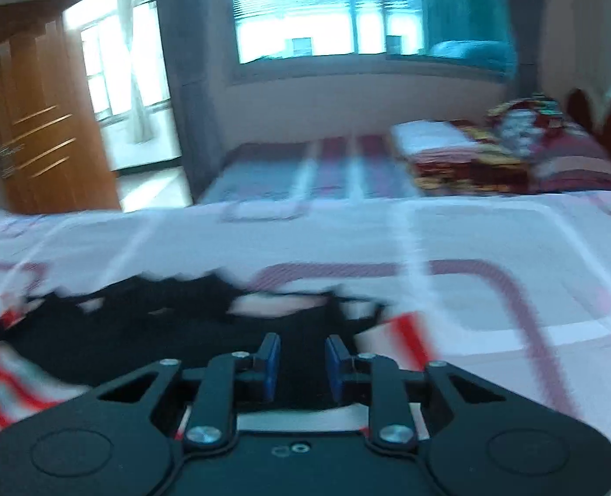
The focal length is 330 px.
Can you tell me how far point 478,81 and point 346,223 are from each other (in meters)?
1.754

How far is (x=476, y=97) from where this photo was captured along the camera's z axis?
155.2 centimetres

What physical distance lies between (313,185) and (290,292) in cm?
98.5

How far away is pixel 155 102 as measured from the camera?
316.6 centimetres

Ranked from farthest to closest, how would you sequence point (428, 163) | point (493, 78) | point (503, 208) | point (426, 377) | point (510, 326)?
point (493, 78) > point (428, 163) > point (503, 208) > point (510, 326) > point (426, 377)

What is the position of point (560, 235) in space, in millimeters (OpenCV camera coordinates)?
(321, -21, 320)

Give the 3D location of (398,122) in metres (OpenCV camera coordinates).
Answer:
(0.524, -0.711, 1.695)

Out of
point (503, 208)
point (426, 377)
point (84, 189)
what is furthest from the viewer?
point (84, 189)

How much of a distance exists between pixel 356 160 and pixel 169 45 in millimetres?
1208

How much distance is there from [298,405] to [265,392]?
0.105 m

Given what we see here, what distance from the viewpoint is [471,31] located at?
2039 millimetres

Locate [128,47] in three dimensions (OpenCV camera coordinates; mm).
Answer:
(-1930, -2247, 2697)

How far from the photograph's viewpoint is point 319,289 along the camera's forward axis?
0.957 ft

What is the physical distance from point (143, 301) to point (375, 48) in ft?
6.354

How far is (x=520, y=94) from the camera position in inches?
55.98

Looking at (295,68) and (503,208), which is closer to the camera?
(503,208)

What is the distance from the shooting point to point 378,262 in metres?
0.319

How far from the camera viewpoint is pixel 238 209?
1.444ft

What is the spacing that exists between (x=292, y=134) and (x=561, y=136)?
1.394 m

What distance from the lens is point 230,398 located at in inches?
2.79

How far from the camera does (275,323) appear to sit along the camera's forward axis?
0.251m

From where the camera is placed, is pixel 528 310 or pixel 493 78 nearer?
pixel 528 310

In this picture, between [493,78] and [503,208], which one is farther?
[493,78]
